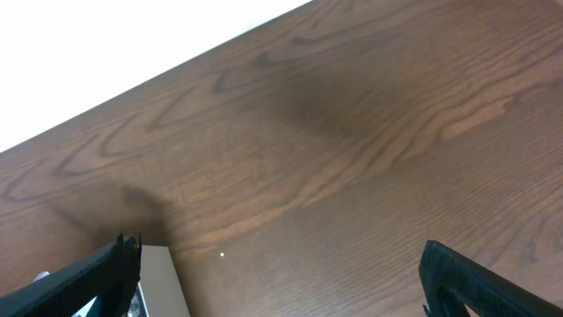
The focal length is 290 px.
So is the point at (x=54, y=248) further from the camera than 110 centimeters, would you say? No.
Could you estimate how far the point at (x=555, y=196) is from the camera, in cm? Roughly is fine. 36 centimeters or so.
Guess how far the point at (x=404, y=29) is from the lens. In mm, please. The camera is 485 millimeters from the point at (x=404, y=29).
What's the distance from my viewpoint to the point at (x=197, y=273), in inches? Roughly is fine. I'd say 16 inches.
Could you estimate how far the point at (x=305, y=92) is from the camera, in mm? 478 millimeters.
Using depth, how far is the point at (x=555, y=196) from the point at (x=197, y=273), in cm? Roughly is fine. Approximately 49 centimeters.
